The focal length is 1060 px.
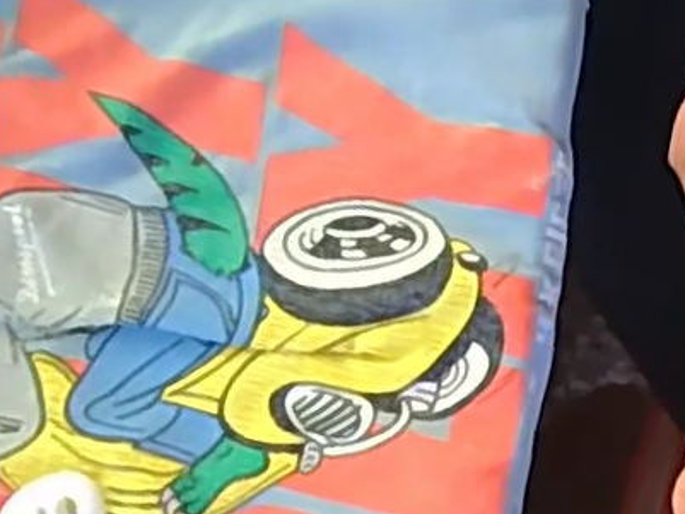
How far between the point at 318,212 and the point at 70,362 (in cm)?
6.2

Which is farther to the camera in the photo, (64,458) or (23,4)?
(23,4)

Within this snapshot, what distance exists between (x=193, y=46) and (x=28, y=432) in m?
0.09

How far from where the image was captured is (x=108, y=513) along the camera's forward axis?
0.22 m

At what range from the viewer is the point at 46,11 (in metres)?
0.24

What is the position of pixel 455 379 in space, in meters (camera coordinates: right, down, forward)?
(0.024, 0.026, 0.225)

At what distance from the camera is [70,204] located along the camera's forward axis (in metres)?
0.24

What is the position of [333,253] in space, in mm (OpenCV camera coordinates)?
(-2, -1, 230)

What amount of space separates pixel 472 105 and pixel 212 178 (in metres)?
0.06

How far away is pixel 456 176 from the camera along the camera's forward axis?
23.1 centimetres

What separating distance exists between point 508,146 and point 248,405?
7.9cm

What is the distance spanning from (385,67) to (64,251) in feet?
0.27

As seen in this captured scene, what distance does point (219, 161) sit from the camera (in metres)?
0.24

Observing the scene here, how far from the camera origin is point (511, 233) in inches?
9.03

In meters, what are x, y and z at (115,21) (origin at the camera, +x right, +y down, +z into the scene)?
(-0.053, -0.055, 0.244)

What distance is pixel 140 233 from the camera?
23.4 cm

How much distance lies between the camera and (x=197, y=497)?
220 millimetres

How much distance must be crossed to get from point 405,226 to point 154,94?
0.208ft

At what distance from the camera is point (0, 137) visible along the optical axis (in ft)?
0.78
